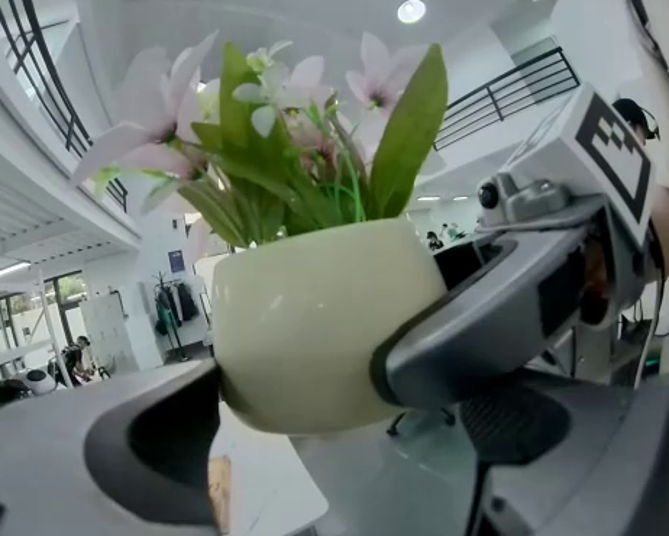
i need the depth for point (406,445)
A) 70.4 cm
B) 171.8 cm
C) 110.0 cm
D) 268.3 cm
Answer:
C
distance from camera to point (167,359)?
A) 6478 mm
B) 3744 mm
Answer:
B
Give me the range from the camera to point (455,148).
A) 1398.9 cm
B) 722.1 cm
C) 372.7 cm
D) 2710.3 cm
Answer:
C
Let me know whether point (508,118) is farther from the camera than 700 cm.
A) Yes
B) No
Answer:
B
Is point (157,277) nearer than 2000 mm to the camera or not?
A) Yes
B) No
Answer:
B
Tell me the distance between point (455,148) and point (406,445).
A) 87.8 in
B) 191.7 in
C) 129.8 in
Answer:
B
